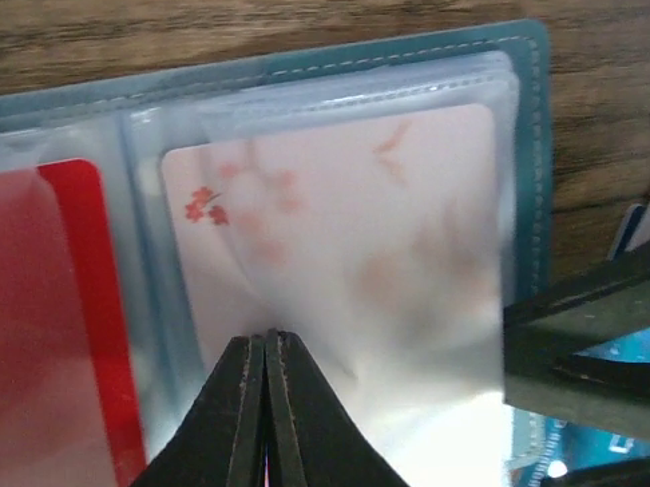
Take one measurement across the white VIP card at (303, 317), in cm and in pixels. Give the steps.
Actual size ≈ 5.6 cm
Endpoints: (197, 333), (500, 288)
Apparent size = √((500 - 197)² + (333 - 288)²) = 306 px
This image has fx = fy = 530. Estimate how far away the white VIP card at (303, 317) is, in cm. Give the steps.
Distance = focal length × actual size / apparent size = 530 × 5.6 / 306 = 9.7 cm
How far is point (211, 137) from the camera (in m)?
0.084
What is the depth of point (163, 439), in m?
0.096
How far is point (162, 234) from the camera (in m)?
0.087
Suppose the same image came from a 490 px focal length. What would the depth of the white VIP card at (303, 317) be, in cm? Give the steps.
Distance = focal length × actual size / apparent size = 490 × 5.6 / 306 = 9.0 cm
